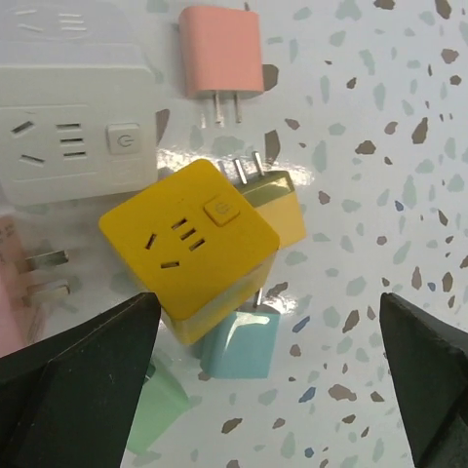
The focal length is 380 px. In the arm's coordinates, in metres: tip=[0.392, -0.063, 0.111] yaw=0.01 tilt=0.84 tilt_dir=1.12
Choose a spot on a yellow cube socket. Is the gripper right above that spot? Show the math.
Yellow cube socket: at (193, 246)
Where the gripper would land: (245, 286)
Gap right in the picture ≈ -0.023 m
Gap up in the picture ≈ 0.019 m
Picture right, in the arm's axes = (cos(yaw), sin(yaw)) = (cos(0.01), sin(0.01)) = (1.000, 0.010)
Picture up, in the arm's axes = (-sin(yaw), cos(yaw)) = (-0.010, 1.000)
Move = gap right * picture right + gap up * picture up = -0.023 * (1.000, 0.010) + 0.019 * (-0.010, 1.000) = (-0.023, 0.019) m
New position = tip + move = (0.392, -0.063) + (-0.023, 0.019) = (0.369, -0.044) m
Length of the move = sqrt((-0.023)^2 + 0.019^2) = 0.030 m
Lined up (within 0.02 m)? 0.030 >= 0.02, so no
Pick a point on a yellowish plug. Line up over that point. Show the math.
Yellowish plug: at (275, 203)
Where the gripper would land: (245, 286)
Gap right in the picture ≈ 0.037 m
Gap up in the picture ≈ 0.037 m
Picture right, in the arm's axes = (cos(yaw), sin(yaw)) = (cos(0.01), sin(0.01)) = (1.000, 0.010)
Picture up, in the arm's axes = (-sin(yaw), cos(yaw)) = (-0.010, 1.000)
Move = gap right * picture right + gap up * picture up = 0.037 * (1.000, 0.010) + 0.037 * (-0.010, 1.000) = (0.037, 0.037) m
New position = tip + move = (0.392, -0.063) + (0.037, 0.037) = (0.429, -0.026) m
Length of the move = sqrt(0.037^2 + 0.037^2) = 0.052 m
Lined up already (within 0.02 m)? 0.052 >= 0.02, so no
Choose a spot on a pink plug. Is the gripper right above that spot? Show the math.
Pink plug: at (221, 55)
Where the gripper would land: (245, 286)
Gap right in the picture ≈ 0.004 m
Gap up in the picture ≈ 0.115 m
Picture right, in the arm's axes = (cos(yaw), sin(yaw)) = (cos(0.01), sin(0.01)) = (1.000, 0.010)
Picture up, in the arm's axes = (-sin(yaw), cos(yaw)) = (-0.010, 1.000)
Move = gap right * picture right + gap up * picture up = 0.004 * (1.000, 0.010) + 0.115 * (-0.010, 1.000) = (0.003, 0.115) m
New position = tip + move = (0.392, -0.063) + (0.003, 0.115) = (0.395, 0.052) m
Length of the move = sqrt(0.003^2 + 0.115^2) = 0.115 m
Lined up (within 0.02 m)? 0.115 >= 0.02, so no
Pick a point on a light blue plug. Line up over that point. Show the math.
Light blue plug: at (239, 341)
Where the gripper would land: (245, 286)
Gap right in the picture ≈ 0.016 m
Gap up in the picture ≈ -0.046 m
Picture right, in the arm's axes = (cos(yaw), sin(yaw)) = (cos(0.01), sin(0.01)) = (1.000, 0.010)
Picture up, in the arm's axes = (-sin(yaw), cos(yaw)) = (-0.010, 1.000)
Move = gap right * picture right + gap up * picture up = 0.016 * (1.000, 0.010) + (-0.046) * (-0.010, 1.000) = (0.016, -0.046) m
New position = tip + move = (0.392, -0.063) + (0.016, -0.046) = (0.408, -0.109) m
Length of the move = sqrt(0.016^2 + (-0.046)^2) = 0.049 m
Lined up already (within 0.02 m)? 0.049 >= 0.02, so no
